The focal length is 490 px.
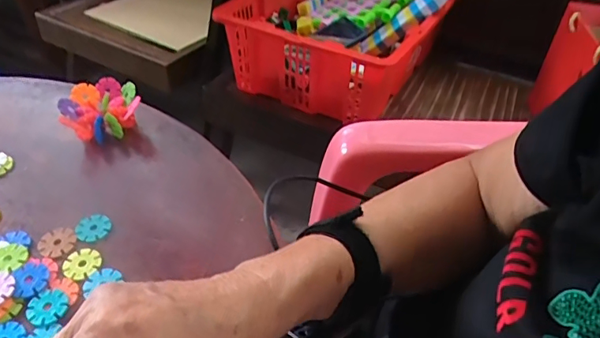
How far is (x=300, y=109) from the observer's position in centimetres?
88.6

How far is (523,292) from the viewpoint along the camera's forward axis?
0.220 m

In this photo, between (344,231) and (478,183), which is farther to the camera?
(478,183)

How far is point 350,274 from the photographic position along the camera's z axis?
0.882 ft

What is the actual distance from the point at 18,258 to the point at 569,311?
16.14 inches

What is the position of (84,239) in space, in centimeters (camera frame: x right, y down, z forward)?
(-19.3, 6.3, 43.8)

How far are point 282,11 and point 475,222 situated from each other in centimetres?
70.1

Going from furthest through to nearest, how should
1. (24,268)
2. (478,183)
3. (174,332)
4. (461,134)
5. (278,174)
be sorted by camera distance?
(278,174) → (461,134) → (24,268) → (478,183) → (174,332)

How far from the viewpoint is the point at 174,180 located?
0.490 metres

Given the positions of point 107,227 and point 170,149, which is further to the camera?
point 170,149

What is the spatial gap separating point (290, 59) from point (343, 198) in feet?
1.232

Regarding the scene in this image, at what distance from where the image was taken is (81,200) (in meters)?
0.474

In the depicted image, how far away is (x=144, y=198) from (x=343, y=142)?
0.207m

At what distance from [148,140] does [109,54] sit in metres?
0.640

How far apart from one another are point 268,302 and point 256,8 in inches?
30.30

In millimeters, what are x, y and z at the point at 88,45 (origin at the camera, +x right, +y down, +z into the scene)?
(-475, -277, 1101)

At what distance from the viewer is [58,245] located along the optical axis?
0.433m

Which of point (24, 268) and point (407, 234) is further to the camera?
point (24, 268)

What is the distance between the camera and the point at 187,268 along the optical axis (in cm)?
41.8

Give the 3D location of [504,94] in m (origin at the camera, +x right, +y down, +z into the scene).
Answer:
(0.410, -0.150, 0.987)

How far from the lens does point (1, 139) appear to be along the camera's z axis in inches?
21.13

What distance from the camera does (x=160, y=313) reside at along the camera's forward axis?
215mm

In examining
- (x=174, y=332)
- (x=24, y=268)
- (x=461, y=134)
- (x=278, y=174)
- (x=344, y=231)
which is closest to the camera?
(x=174, y=332)
